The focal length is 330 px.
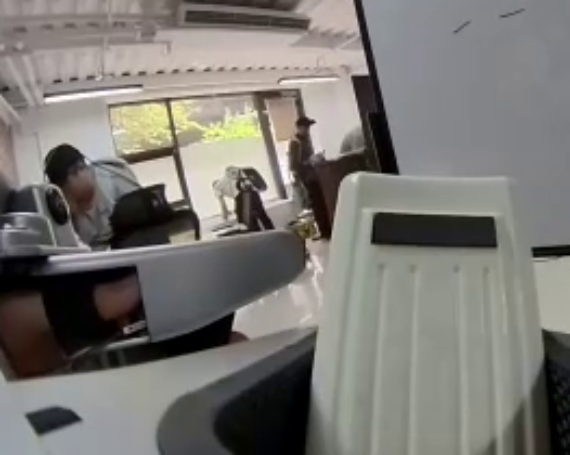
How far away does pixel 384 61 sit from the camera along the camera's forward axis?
57.2 centimetres

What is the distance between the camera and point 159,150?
4547 mm

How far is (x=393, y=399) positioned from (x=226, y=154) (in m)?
4.626

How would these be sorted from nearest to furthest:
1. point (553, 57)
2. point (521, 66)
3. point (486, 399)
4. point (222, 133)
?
1. point (486, 399)
2. point (553, 57)
3. point (521, 66)
4. point (222, 133)

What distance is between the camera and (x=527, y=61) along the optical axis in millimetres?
350

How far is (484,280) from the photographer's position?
71 mm

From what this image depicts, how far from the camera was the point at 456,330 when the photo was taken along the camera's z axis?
0.233 ft

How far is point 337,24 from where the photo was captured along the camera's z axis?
3.586 metres

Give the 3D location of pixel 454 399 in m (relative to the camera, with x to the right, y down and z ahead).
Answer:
(0.035, 0.042, 0.068)

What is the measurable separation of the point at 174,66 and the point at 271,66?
4.058 feet

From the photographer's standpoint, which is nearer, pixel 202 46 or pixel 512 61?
pixel 512 61

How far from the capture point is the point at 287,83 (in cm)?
430.0

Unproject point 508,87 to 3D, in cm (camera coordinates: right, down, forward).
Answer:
(33.3, -21.3, 39.1)

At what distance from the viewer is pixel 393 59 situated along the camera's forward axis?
21.83 inches

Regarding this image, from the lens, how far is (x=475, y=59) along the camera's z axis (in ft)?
1.377

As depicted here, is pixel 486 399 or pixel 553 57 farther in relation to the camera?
pixel 553 57

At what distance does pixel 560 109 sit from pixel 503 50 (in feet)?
0.441

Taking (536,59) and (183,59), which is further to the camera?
(183,59)

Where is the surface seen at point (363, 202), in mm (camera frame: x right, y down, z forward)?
(20, -6, 86)

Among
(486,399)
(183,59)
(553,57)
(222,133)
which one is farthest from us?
(222,133)

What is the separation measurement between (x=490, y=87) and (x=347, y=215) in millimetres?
494

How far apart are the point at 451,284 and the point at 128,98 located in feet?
16.315

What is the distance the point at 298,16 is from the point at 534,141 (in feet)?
11.827
